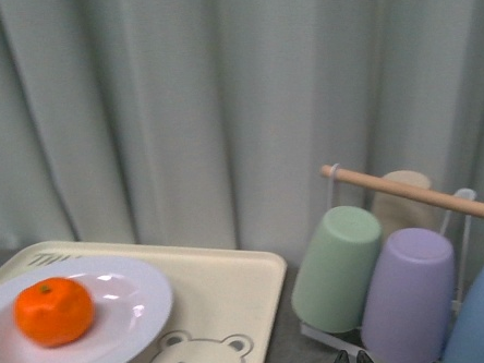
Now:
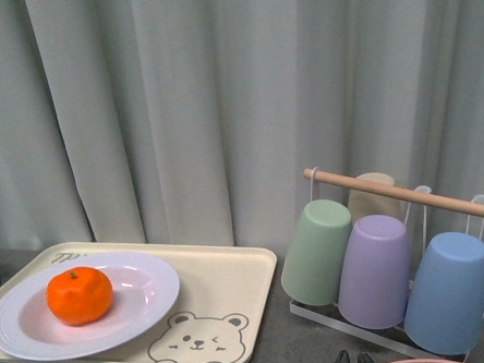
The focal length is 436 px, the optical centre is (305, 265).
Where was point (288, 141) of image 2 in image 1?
[302, 130]
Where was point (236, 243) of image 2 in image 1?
[238, 245]
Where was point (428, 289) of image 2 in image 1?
[481, 327]
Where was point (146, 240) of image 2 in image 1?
[137, 239]
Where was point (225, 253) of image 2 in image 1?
[225, 257]
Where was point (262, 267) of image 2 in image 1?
[269, 276]
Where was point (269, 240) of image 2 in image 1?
[278, 242]
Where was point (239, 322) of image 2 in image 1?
[241, 345]
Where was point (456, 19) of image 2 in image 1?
out of view
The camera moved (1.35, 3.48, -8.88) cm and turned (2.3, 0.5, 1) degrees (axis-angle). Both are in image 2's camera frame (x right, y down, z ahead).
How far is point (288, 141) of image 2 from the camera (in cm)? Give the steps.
Match in image 1: (302, 130)
Lens distortion: small
With the camera's turn undone = (302, 130) rotated by (-2.3, -0.5, -1) degrees = (296, 149)
Disparity in x = 296 − 288 = 8 px, too small to triangulate
Estimated depth ≈ 59.0 cm
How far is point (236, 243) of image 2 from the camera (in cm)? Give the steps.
Match in image 1: (238, 245)
Lens distortion: small
With the camera's turn undone = (238, 245) rotated by (-2.3, -0.5, -1) degrees = (234, 264)
Disparity in y = 264 − 243 = 21 px
Pixels from centre = 264 − 265 = -1 px
Depth = (focal length × move down − pixels from centre × move ahead) / disparity = (436 × 3.48 − (-1) × (-8.88)) / 21 = (1517.28 − 8.88) / 21 = 1508.4 / 21 = 71.8 cm
